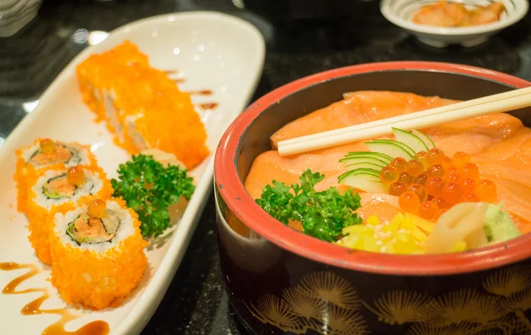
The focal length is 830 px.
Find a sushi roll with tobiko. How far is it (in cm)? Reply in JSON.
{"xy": [97, 254], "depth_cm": 36.2}
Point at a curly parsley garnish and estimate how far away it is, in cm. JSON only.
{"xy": [311, 206], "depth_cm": 31.3}
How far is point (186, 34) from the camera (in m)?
0.572
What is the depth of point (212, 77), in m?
0.540
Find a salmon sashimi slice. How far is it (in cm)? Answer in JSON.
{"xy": [357, 112], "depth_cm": 37.6}
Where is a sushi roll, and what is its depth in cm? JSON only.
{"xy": [142, 105], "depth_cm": 47.0}
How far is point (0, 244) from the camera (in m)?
0.402
